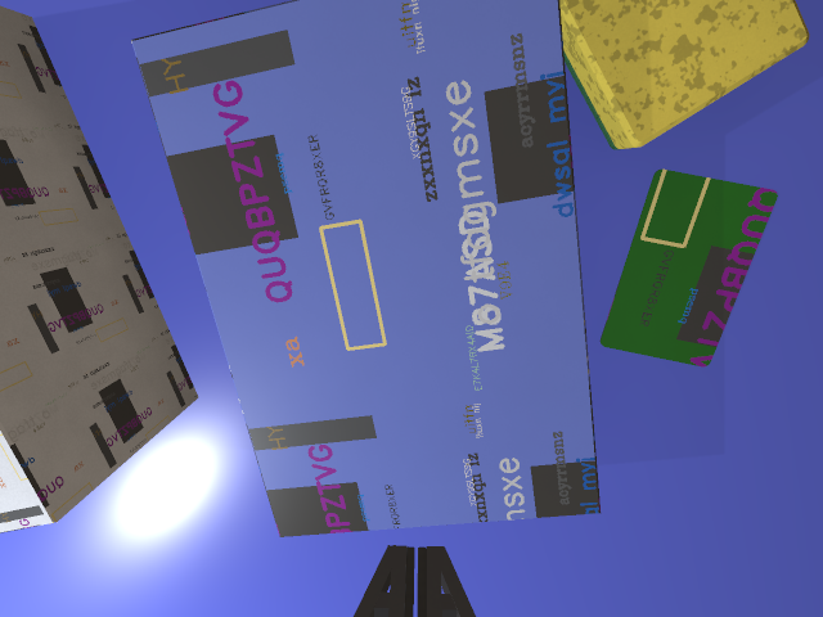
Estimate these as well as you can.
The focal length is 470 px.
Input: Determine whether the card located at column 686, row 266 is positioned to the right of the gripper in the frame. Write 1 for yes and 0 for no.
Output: 1
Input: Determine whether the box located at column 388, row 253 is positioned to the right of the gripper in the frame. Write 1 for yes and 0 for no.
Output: 0
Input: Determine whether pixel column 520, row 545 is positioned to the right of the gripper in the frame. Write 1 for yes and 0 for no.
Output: 1
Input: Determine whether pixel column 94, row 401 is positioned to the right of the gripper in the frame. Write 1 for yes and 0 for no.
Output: 0
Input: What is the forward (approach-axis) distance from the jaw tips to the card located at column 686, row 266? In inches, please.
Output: Approximately 5.5 in.
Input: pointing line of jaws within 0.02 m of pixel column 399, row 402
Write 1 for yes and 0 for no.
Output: 0
